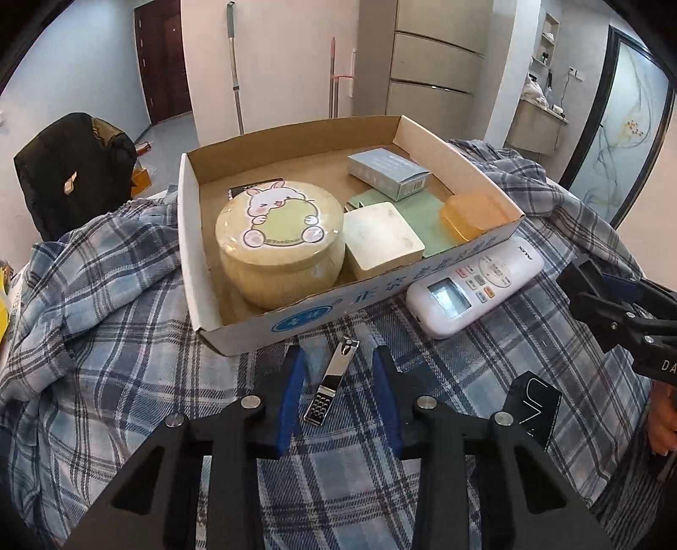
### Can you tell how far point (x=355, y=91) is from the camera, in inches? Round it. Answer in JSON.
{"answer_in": 47}

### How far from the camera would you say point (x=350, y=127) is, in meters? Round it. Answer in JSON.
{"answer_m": 0.24}

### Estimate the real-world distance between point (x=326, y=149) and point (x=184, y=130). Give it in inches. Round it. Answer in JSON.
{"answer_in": 125}

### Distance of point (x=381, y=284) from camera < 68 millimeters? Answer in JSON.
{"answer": false}

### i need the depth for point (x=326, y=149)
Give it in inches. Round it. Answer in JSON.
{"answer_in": 10}

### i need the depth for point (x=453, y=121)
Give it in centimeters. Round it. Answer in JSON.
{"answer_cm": 108}

